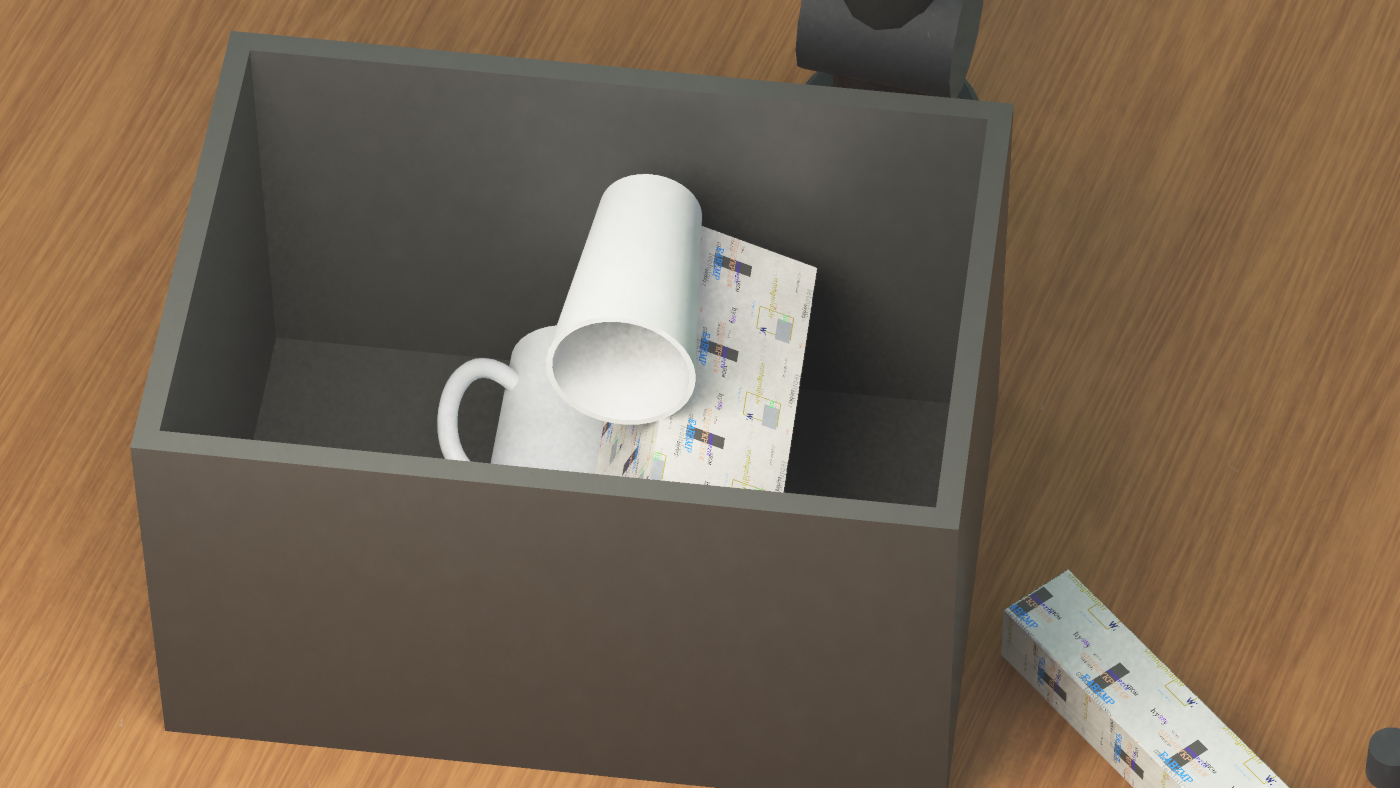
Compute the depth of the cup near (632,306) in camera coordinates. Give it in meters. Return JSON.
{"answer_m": 2.83}
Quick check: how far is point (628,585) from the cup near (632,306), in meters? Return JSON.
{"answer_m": 0.13}
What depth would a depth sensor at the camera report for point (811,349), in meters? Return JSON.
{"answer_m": 3.04}
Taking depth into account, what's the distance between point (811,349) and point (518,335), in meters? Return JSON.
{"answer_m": 0.15}
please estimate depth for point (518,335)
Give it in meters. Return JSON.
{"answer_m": 3.06}
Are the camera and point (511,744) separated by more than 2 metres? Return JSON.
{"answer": true}
